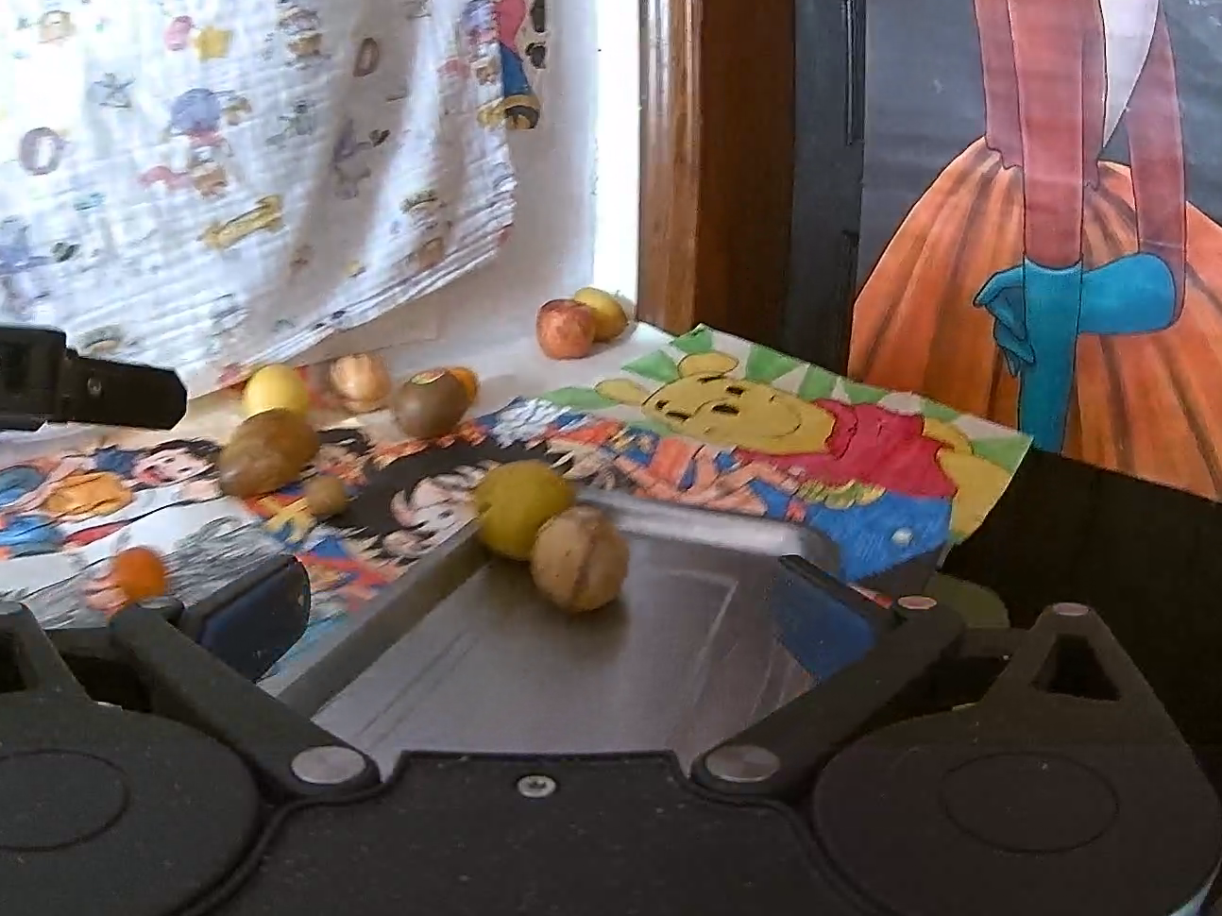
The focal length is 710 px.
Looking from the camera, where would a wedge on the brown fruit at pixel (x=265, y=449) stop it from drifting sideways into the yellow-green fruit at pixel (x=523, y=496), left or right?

right

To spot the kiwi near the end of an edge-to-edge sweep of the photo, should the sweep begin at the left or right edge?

right

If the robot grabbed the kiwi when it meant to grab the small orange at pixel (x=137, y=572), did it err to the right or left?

right

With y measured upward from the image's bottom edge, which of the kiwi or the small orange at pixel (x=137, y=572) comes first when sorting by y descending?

the kiwi

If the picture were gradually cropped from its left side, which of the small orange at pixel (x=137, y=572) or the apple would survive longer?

the apple

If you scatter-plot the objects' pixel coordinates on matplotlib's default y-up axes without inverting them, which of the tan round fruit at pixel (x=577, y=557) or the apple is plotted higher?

the tan round fruit

